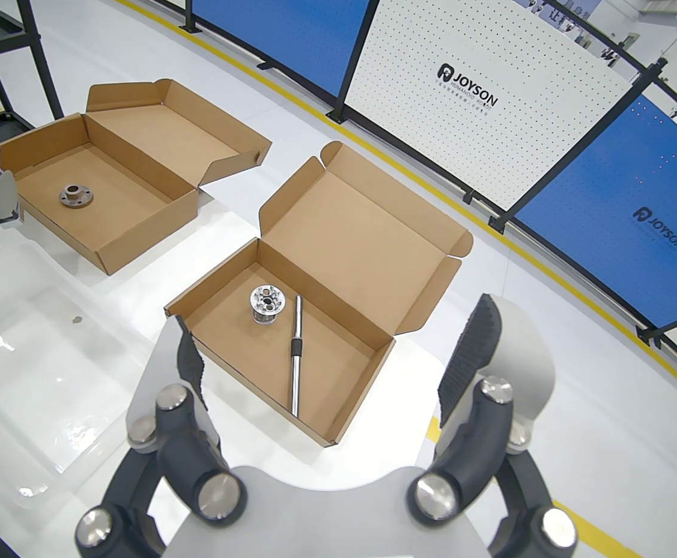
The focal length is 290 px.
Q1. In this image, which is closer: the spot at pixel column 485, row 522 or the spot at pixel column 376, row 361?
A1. The spot at pixel column 376, row 361.

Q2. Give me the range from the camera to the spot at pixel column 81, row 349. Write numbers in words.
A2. Forty-one centimetres.

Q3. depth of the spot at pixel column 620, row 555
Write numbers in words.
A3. Ninety-five centimetres.

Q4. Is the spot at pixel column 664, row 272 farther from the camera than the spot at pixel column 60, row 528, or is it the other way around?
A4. The spot at pixel column 664, row 272.

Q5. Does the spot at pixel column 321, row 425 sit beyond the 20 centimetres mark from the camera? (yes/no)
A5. Yes.

